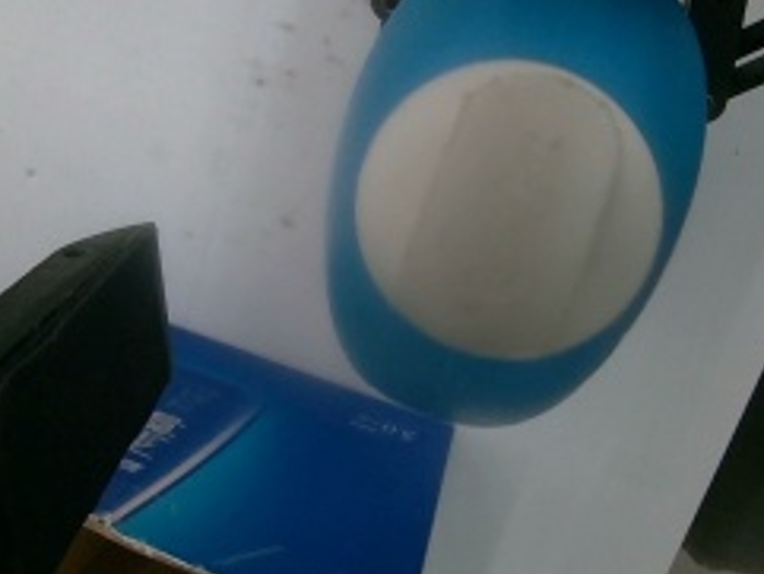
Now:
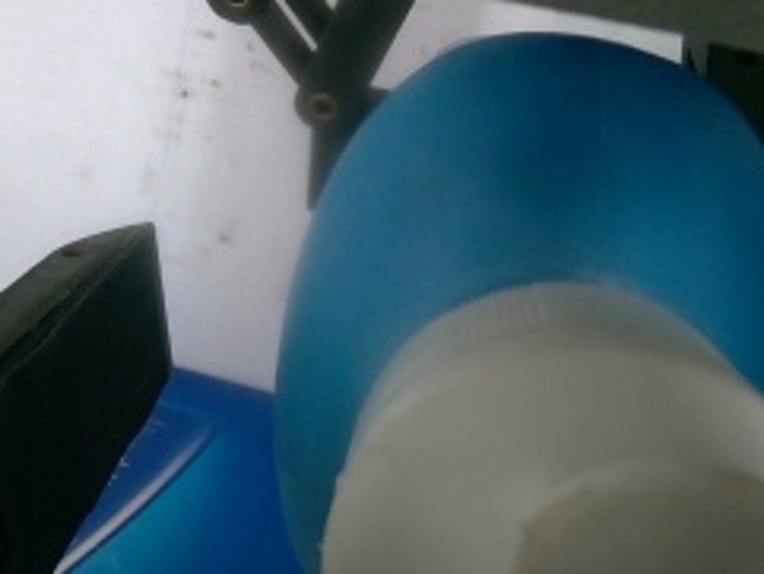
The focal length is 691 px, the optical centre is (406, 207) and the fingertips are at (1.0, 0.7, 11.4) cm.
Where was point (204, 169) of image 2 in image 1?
[271, 155]
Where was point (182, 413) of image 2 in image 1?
[235, 388]
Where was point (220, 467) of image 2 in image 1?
[270, 440]
